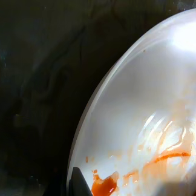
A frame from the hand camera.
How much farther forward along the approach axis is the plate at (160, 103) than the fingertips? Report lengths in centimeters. 3.5
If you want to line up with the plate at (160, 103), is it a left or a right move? right
